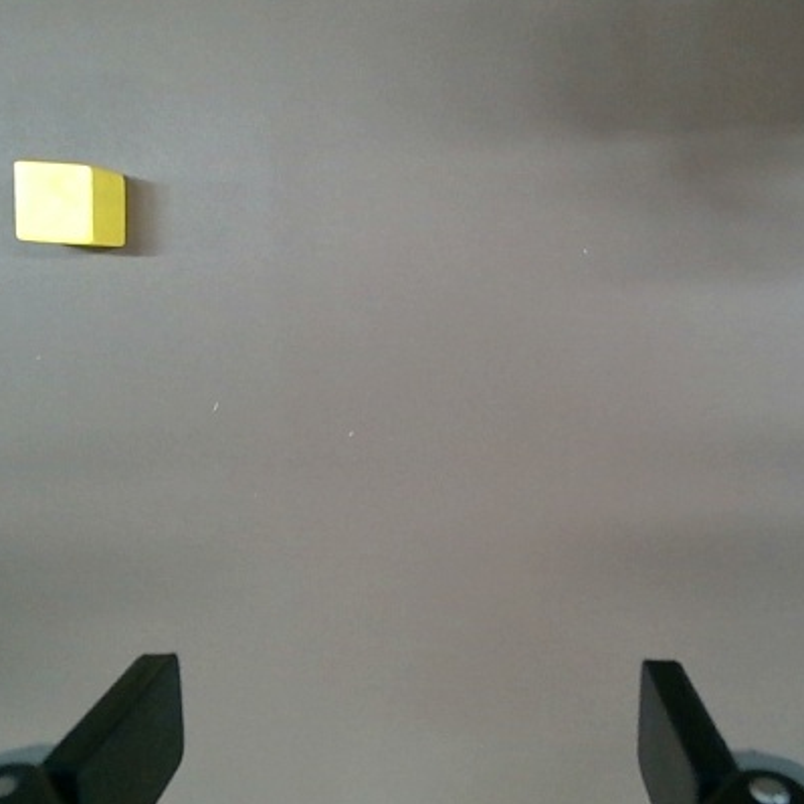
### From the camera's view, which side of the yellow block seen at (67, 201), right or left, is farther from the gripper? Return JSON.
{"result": "left"}

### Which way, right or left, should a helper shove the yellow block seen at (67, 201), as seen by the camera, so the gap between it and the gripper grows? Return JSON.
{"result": "left"}

